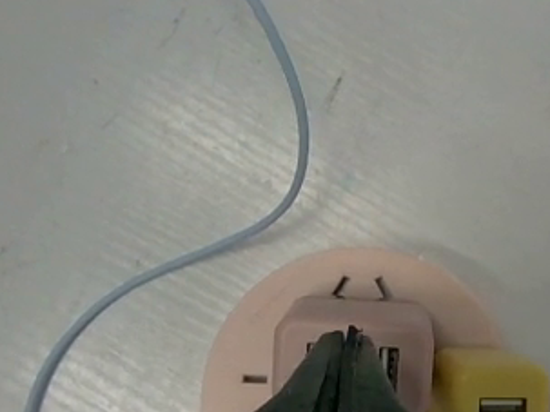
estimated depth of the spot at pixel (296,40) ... 269 millimetres.
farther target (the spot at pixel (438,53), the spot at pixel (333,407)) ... The spot at pixel (438,53).
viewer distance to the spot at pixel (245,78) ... 270 millimetres.
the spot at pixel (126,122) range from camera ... 274 millimetres.
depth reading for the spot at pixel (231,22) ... 273 millimetres.
